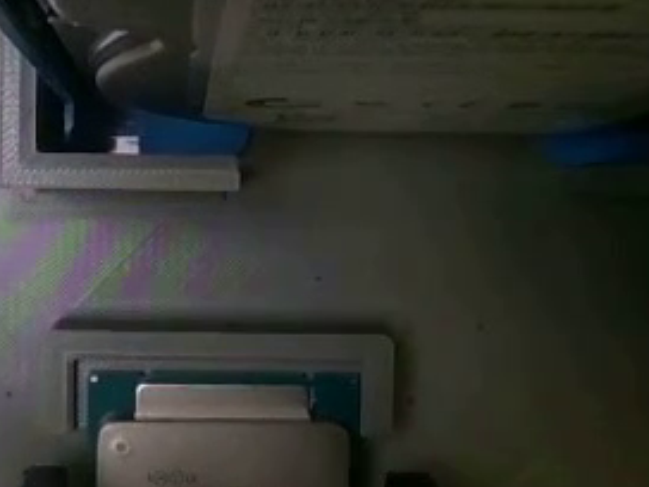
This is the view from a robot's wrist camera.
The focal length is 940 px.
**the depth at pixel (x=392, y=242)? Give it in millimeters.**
About 169 millimeters.

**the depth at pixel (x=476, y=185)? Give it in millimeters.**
About 171 millimeters.

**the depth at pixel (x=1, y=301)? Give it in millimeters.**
About 159 millimeters.

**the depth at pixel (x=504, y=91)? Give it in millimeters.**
About 115 millimeters.

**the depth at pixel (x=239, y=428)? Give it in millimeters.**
About 153 millimeters.

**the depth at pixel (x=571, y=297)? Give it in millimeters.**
About 175 millimeters.

